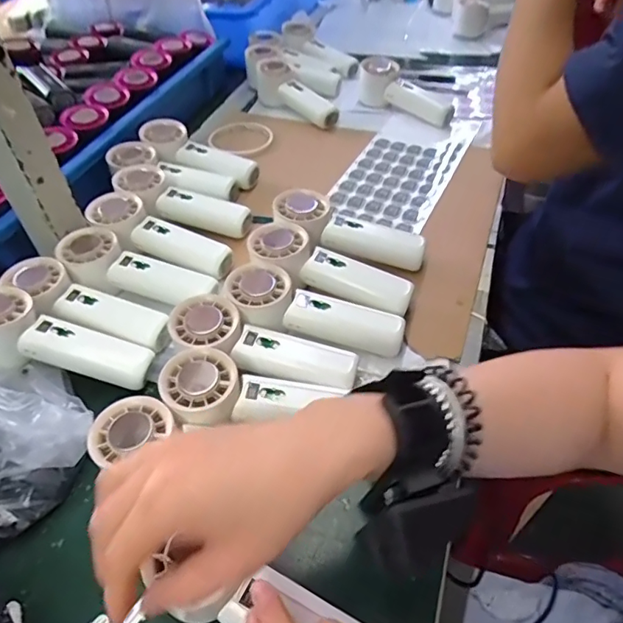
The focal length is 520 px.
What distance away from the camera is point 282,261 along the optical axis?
472 mm

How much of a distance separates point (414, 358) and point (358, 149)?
0.40 meters

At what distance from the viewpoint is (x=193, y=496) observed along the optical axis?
22.7cm

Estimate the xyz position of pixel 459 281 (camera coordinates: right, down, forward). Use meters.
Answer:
(0.145, -0.029, 0.505)

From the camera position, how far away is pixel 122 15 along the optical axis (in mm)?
874

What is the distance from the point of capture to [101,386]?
0.43 meters

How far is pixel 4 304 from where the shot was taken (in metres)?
0.43

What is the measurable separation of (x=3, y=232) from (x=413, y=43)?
0.79 meters

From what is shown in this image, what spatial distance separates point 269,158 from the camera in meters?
0.68

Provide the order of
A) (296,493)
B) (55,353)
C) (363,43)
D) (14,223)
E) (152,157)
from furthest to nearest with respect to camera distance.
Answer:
(363,43) → (152,157) → (14,223) → (55,353) → (296,493)

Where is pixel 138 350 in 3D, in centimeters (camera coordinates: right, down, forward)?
(-14.9, 3.3, 44.5)

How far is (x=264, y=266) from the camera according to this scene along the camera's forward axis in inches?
18.40

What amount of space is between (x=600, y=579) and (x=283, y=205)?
0.46m

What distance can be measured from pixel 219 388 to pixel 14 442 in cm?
13.6

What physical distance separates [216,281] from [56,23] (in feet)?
2.41

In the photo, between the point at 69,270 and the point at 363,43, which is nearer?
the point at 69,270

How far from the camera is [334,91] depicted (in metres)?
0.79

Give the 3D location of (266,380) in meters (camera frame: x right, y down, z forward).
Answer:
(-0.035, 0.053, 0.401)

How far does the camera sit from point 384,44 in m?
1.00

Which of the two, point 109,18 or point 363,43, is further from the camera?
point 363,43

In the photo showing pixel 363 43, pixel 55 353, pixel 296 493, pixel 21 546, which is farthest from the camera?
pixel 363 43

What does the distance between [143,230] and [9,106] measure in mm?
154

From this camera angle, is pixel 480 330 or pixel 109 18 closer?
pixel 480 330
